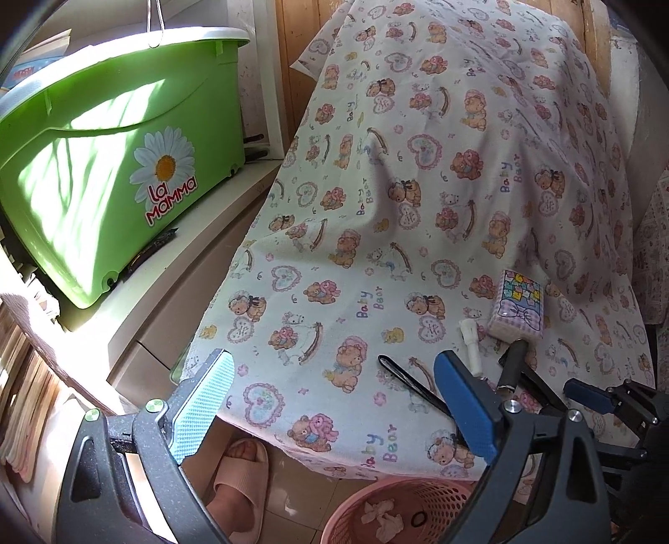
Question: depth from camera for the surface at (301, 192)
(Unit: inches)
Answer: 12.4 in

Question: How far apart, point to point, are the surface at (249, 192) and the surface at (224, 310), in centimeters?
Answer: 22.6 cm

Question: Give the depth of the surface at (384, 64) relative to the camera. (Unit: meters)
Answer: 0.220 m

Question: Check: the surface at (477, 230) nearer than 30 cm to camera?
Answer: yes

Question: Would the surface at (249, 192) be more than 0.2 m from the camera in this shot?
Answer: yes

